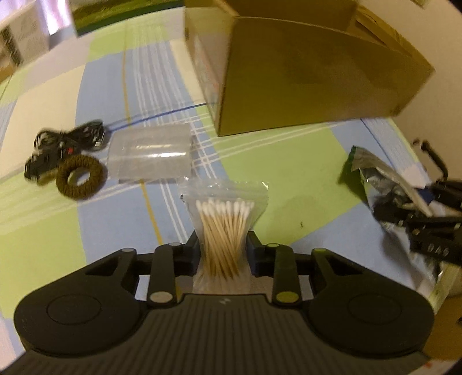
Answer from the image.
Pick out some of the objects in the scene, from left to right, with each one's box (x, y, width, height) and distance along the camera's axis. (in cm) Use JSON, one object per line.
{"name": "black coiled cable", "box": [34, 120, 71, 31], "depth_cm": 18.7}
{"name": "brown hair tie", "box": [56, 155, 48, 45], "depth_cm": 17.2}
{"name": "clear plastic container", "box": [107, 123, 85, 59], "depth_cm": 18.0}
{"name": "cardboard box", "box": [185, 0, 248, 136], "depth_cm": 14.2}

